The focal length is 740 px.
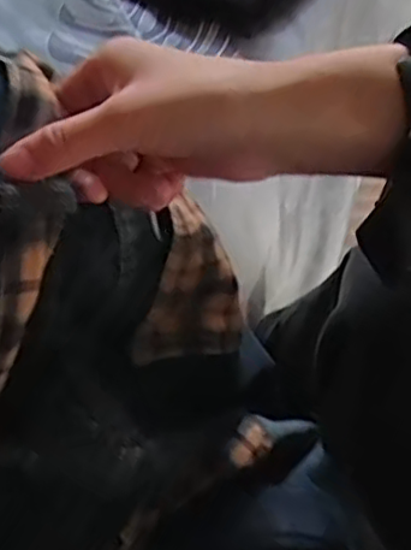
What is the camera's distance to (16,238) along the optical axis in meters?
0.287

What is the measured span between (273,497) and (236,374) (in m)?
0.073

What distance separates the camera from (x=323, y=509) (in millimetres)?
482

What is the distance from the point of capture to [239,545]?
0.450 metres

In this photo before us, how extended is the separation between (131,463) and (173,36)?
1.552 feet

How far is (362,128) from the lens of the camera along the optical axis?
28.1 centimetres

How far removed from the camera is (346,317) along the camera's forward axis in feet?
1.279

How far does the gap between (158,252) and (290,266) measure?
1.427ft

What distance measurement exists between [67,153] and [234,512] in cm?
25.7

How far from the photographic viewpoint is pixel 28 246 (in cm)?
29.0

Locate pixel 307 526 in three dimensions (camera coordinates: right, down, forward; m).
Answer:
(0.059, 0.141, 0.462)

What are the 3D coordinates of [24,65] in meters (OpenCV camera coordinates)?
(-0.078, -0.089, 0.306)

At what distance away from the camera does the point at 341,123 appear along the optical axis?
0.914 ft

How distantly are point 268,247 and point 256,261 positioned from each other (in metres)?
0.019

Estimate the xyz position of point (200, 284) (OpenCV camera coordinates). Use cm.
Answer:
(-0.3, 0.4, 40.3)

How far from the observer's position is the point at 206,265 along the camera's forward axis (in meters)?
0.398

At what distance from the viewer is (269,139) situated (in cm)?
28.1

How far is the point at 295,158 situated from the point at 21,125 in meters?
0.111
